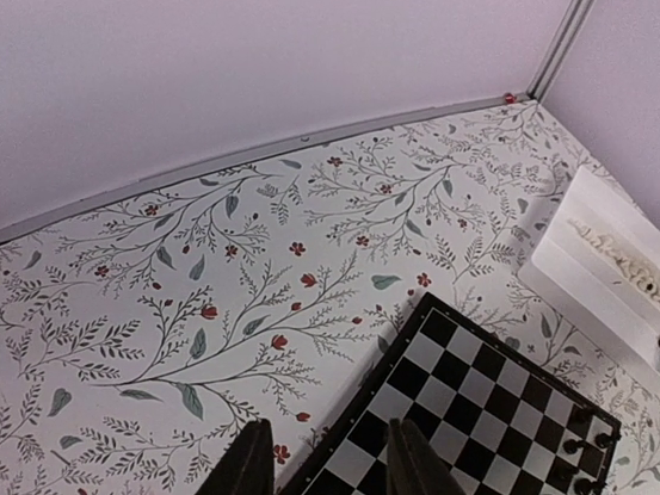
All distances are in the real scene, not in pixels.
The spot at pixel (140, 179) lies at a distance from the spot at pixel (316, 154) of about 232 millimeters.
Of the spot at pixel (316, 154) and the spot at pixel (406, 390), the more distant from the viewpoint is the spot at pixel (316, 154).
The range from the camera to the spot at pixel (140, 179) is 472 millimeters.
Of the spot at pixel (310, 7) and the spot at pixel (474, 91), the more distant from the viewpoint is the spot at pixel (474, 91).
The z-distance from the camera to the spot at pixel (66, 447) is 280 millimeters.
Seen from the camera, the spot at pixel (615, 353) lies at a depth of 402 millimeters.
